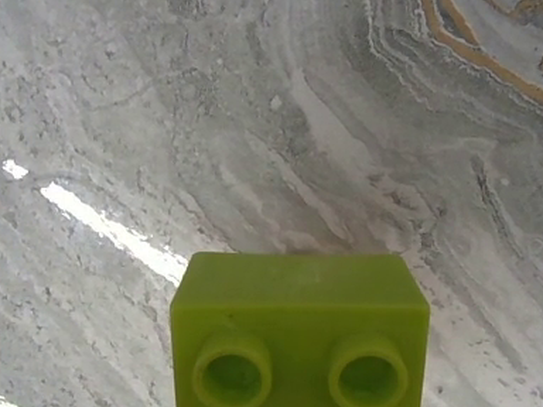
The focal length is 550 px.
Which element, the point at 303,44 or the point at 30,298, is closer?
the point at 303,44

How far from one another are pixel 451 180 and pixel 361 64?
0.032 metres

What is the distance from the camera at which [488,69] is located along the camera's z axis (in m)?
0.115

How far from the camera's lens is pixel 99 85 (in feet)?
0.408

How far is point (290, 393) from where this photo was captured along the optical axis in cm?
6.6

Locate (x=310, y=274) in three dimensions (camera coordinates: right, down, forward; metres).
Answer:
(0.005, 0.010, 0.075)

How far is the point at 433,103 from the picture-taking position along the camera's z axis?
0.118 meters

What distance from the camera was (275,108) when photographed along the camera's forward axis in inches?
4.80

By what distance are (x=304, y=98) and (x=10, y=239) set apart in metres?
0.080

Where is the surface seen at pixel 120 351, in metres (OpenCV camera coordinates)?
(-0.039, 0.038, 0.142)

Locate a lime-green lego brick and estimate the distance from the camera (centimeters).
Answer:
(299,393), 6.6 centimeters

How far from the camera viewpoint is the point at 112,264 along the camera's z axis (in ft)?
0.445

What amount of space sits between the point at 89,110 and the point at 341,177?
0.058 meters

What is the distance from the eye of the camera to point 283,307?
6.5cm

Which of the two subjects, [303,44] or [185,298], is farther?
[303,44]

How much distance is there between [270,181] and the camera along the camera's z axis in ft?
0.414

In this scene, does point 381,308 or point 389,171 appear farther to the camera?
point 389,171
